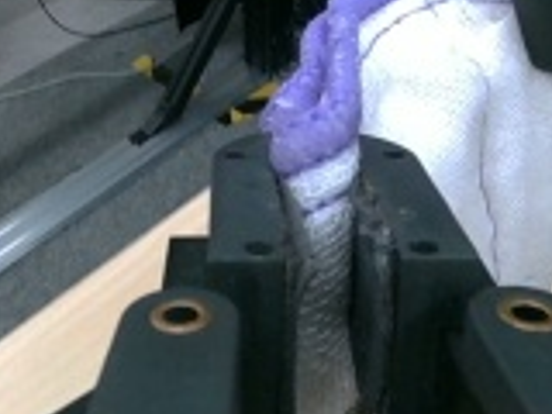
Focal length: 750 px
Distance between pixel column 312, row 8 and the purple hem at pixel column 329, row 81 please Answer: 1.407 m
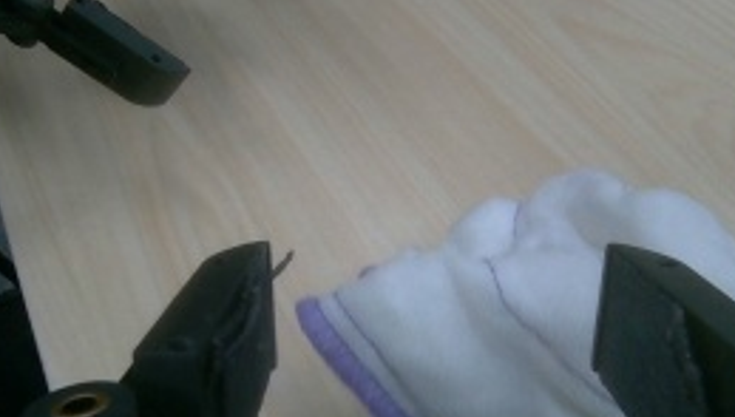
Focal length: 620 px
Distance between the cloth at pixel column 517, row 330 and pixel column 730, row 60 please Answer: 0.188 m
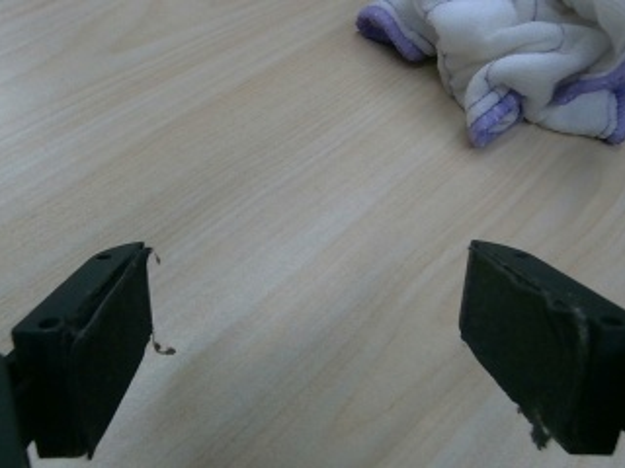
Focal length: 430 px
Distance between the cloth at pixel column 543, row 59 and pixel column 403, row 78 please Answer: 0.054 m
